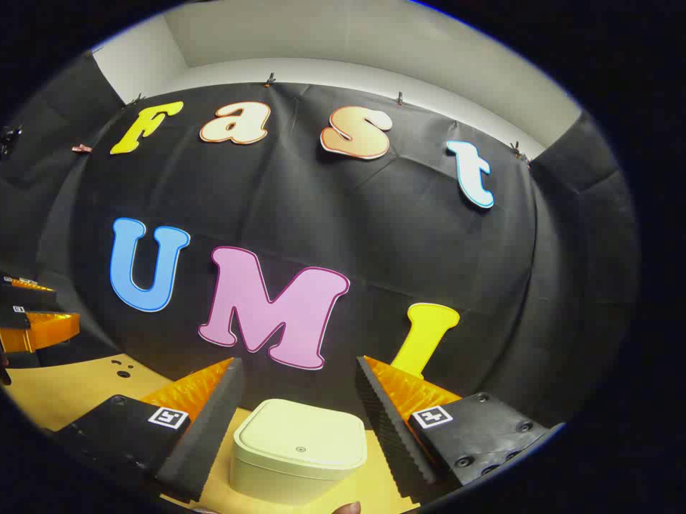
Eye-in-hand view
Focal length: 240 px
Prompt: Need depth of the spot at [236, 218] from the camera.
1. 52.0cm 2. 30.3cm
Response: 1

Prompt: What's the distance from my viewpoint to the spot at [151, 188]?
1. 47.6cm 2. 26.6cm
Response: 1

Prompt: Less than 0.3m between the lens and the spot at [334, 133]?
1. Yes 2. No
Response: 2

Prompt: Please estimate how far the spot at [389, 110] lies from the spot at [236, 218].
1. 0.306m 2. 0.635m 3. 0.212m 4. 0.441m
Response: 2

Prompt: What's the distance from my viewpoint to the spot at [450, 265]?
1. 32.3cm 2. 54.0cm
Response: 2

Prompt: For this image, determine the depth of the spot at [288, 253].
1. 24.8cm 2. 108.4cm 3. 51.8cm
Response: 3

